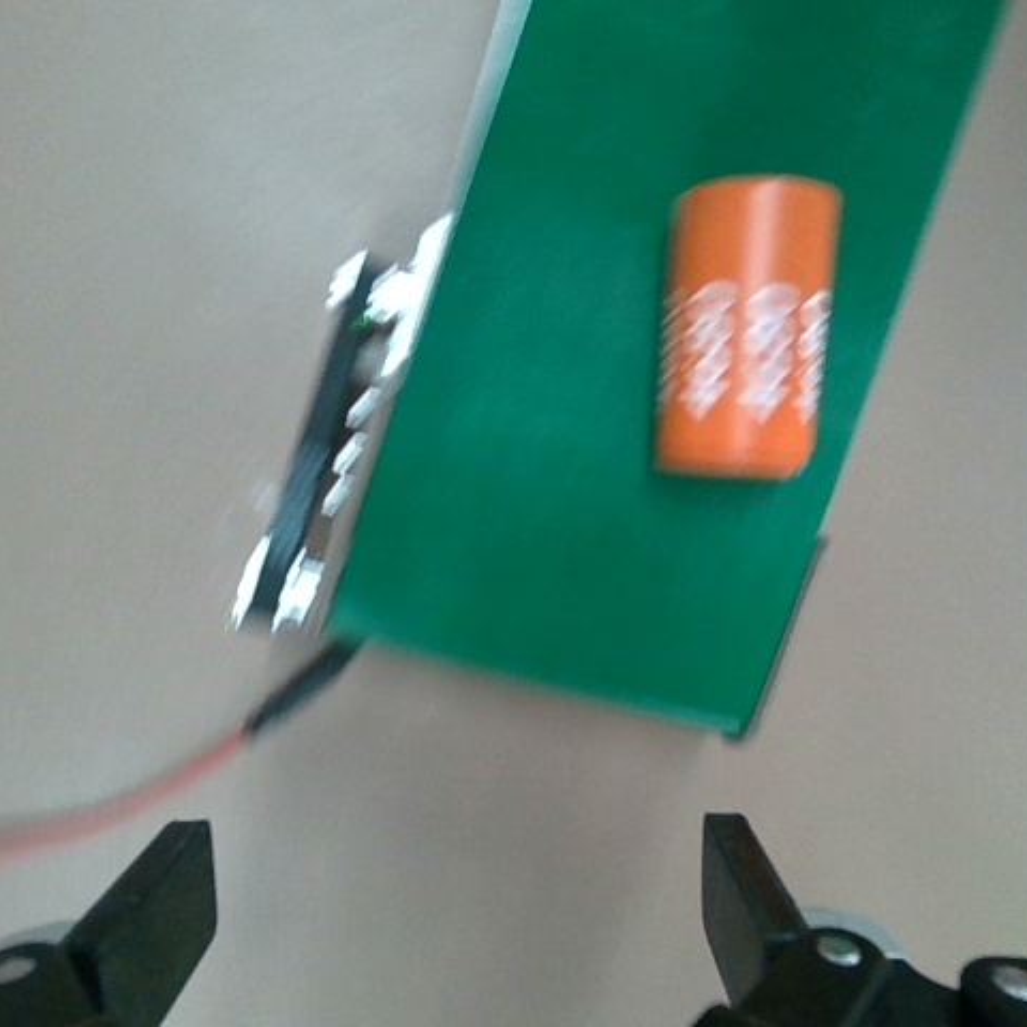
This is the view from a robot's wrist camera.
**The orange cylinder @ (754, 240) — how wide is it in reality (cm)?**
Maybe 4.8cm.

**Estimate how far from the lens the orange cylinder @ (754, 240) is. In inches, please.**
Roughly 9.3in.

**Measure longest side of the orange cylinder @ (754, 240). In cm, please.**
About 8.7cm.

